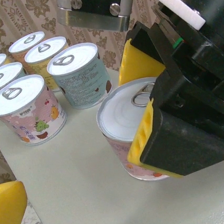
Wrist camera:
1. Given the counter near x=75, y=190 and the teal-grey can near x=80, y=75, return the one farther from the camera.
The teal-grey can
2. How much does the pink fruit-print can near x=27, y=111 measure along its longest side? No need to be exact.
10 cm
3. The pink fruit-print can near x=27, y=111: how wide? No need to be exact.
7 cm
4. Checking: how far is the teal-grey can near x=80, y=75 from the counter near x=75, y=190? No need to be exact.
14 cm
